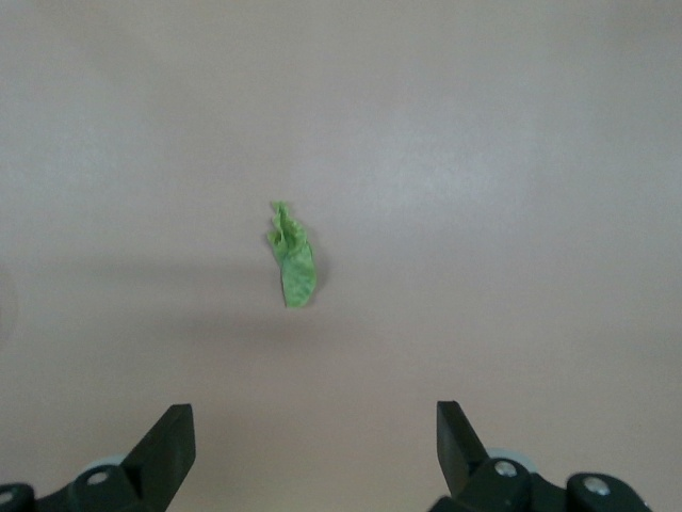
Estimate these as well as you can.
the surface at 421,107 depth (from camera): 56.2 cm
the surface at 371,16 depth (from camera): 55.0 cm
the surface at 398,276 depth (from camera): 59.1 cm
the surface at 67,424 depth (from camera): 62.7 cm
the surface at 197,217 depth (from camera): 58.7 cm
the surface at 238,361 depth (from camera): 61.0 cm
